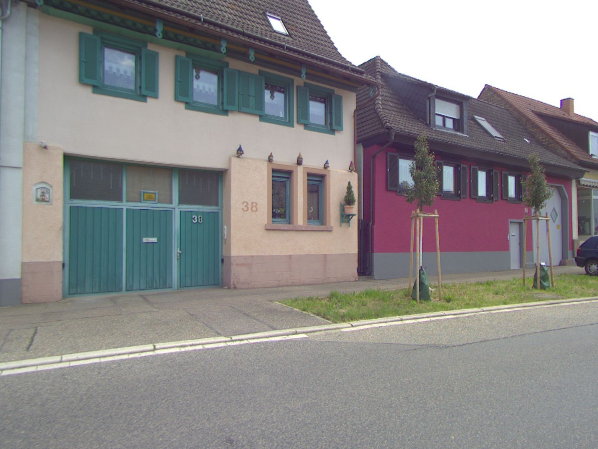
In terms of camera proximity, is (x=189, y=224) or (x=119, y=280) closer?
(x=119, y=280)

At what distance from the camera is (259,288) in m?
9.75

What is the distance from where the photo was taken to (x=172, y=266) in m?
9.65

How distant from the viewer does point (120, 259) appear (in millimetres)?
9003

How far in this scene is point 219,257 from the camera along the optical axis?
33.8 ft

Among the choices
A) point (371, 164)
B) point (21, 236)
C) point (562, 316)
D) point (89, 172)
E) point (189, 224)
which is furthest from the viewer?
point (371, 164)

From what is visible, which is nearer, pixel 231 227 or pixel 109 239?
pixel 109 239

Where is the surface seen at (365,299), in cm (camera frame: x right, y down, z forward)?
(137, 148, 815)

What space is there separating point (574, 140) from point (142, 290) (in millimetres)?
22757

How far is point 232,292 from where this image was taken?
8863mm

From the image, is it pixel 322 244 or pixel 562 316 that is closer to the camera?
pixel 562 316

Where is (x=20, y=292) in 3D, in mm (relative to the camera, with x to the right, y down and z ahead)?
(-5419, 1267, 7650)

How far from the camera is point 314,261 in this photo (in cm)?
1129

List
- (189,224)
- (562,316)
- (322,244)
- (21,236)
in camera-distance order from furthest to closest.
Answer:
(322,244), (189,224), (21,236), (562,316)

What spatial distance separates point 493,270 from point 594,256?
140 inches

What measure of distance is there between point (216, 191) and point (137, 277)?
285 centimetres

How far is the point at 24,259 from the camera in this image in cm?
768

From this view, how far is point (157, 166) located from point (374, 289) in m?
5.90

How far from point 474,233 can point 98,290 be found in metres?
13.1

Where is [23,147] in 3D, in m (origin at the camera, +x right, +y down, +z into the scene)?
(-5.41, -1.45, 7.79)

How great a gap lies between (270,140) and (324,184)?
201 centimetres

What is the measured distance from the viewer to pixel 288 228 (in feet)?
35.7

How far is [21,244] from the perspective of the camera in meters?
7.68
